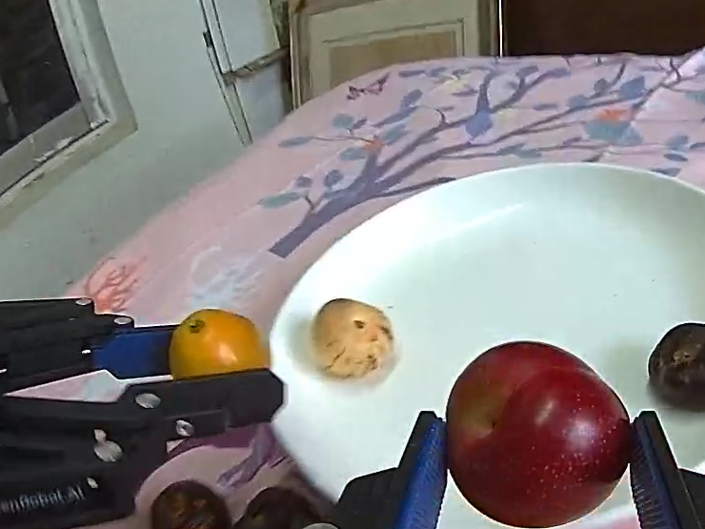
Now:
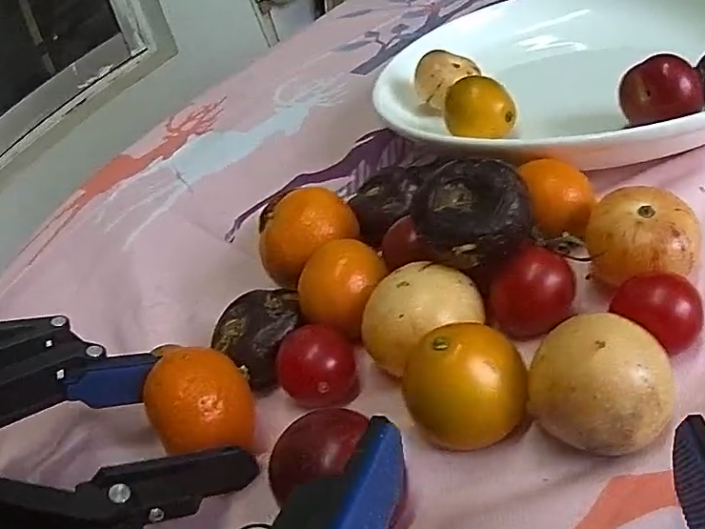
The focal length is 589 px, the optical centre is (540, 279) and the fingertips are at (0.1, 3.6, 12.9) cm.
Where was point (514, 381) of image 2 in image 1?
out of view
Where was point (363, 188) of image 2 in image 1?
[250, 509]
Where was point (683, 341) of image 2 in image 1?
out of view
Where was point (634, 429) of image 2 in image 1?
out of view
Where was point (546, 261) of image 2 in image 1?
out of view
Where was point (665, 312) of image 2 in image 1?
out of view
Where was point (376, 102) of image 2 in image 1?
[273, 355]
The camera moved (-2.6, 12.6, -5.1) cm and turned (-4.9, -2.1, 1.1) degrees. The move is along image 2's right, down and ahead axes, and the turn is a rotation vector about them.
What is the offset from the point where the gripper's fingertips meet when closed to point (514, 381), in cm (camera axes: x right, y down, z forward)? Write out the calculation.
In image 1: out of view, so can't triangulate
Depth ≈ 16.5 cm
Right of the camera = (x - centre x) × depth / focal length = (514 - 540) × 16.5 / 589 = -0.7 cm
Down from the camera = (y - centre y) × depth / focal length = (381 - 279) × 16.5 / 589 = 2.9 cm
Offset = (right, down, depth) - fingertips = (-0.7, 2.9, 16.5) - (0.1, 3.6, 12.9) = (-0.8, -0.7, 3.6) cm
Would closing now pinch that exact spot? no
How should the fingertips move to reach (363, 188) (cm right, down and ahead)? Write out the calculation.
In image 1: (250, 509)
Lens distortion: too large to triangulate
Depth ≈ 27.7 cm
Right of the camera ≈ -8.7 cm
Down from the camera ≈ -4.5 cm
Offset = (right, down, depth) - fingertips = (-8.7, -4.5, 27.7) - (0.1, 3.6, 12.9) = (-8.8, -8.1, 14.8) cm
Would closing now pinch that exact spot? no
